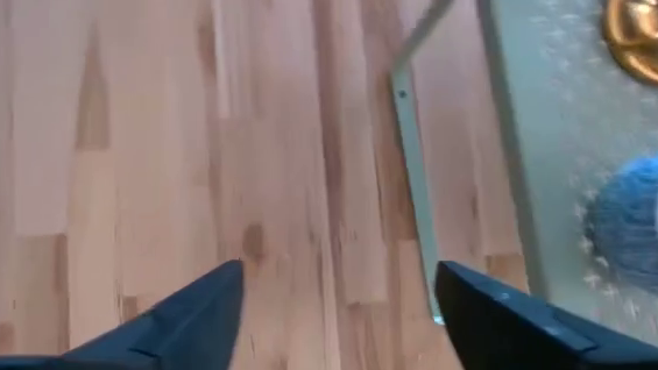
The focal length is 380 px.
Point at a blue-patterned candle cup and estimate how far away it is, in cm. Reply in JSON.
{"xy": [631, 219], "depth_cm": 14.8}
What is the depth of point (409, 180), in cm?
32.8
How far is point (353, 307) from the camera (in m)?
0.32
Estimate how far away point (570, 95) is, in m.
0.18
